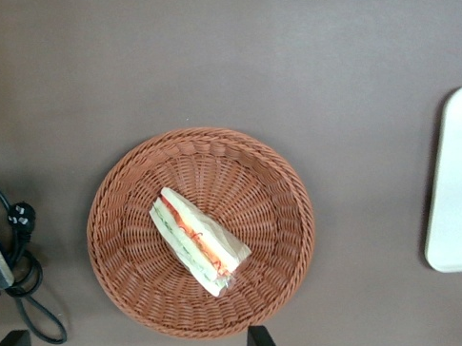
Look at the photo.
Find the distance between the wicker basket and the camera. Around 19.4 inches.
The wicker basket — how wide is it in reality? Around 11.4 inches.
